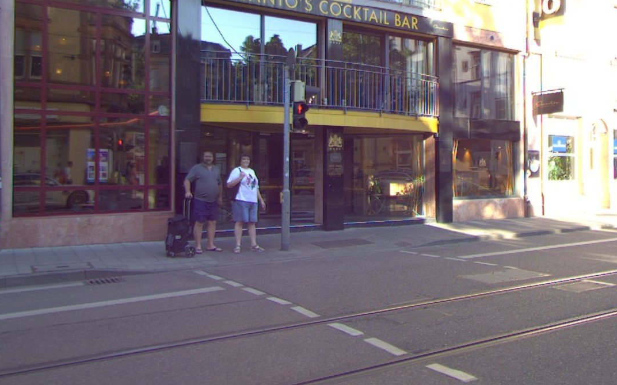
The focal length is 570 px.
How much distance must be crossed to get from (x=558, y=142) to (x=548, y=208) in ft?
7.58

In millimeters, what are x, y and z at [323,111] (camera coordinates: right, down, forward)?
(366, -1768, 12839)

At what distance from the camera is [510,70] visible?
1679 cm

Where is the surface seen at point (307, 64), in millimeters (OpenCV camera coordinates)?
(-25, -2917, 13310)

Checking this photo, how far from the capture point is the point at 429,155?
15220 millimetres

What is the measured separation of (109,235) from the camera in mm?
11417

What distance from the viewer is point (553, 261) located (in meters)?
8.97

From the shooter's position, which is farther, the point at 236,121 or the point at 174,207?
the point at 236,121

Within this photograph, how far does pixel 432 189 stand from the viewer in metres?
15.4

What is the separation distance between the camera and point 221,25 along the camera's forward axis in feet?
41.5

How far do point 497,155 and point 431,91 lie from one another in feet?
12.6

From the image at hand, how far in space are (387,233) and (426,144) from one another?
3694mm

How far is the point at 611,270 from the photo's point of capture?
26.6 feet

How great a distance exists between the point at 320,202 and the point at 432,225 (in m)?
2.91

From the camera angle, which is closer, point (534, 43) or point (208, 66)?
point (208, 66)

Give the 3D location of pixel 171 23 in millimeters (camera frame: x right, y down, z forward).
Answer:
(-2795, -3349, 11758)

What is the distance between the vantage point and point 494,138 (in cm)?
1753

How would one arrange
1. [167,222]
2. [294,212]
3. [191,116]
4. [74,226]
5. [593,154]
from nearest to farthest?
[167,222], [74,226], [191,116], [294,212], [593,154]

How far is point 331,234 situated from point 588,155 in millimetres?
11942

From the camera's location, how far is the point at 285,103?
11.4 metres

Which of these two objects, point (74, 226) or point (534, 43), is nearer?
point (74, 226)

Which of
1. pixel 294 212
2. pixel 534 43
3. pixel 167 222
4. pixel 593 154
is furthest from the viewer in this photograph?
pixel 593 154

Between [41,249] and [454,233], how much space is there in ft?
26.9
